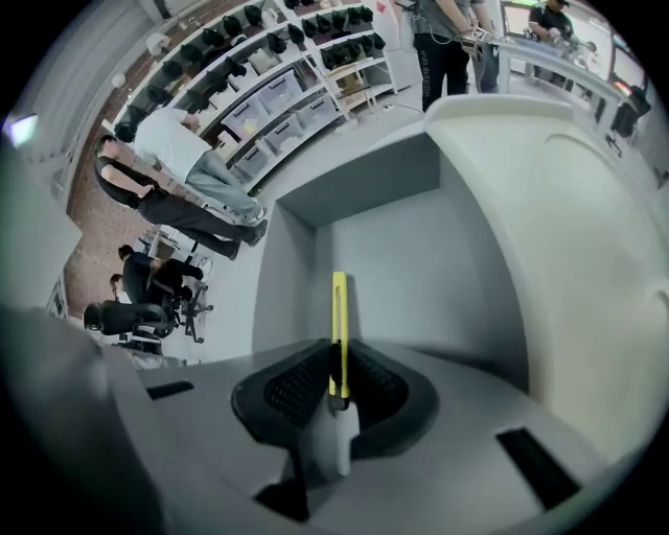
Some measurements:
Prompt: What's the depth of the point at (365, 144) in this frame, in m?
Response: About 1.342 m.

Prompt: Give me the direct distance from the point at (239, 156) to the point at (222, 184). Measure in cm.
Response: About 63.1 cm.

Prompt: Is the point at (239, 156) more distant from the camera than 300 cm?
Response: No.

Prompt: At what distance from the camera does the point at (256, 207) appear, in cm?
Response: About 146.0 cm.

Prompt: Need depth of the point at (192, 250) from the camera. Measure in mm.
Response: About 1630 mm.

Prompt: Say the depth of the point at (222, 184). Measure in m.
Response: About 1.100 m.

